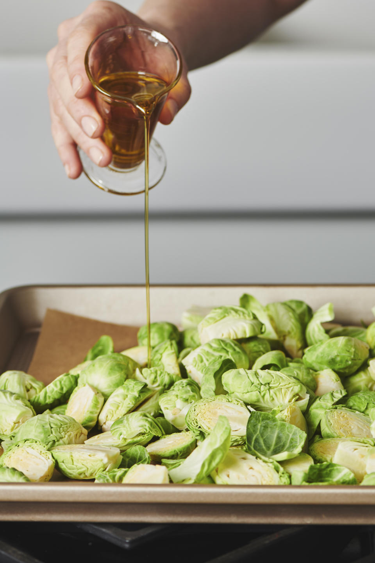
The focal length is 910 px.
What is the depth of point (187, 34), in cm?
66.0
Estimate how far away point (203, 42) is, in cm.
68.9
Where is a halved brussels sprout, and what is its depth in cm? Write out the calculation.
Position in the image: (265, 388)
Edges: (221, 381), (308, 397)
Span in pixels = √((308 - 221)² + (397 - 381)²) = 88 px
Actual span ≈ 4.6 cm
Depth = focal length · actual span / span in pixels = 910 · 4.6 / 88 = 47.6 cm
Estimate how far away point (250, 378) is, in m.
0.48
